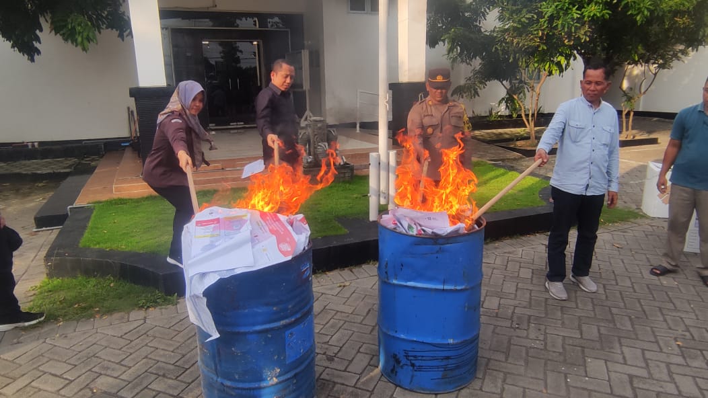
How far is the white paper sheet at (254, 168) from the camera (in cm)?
327.1
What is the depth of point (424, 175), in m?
3.780
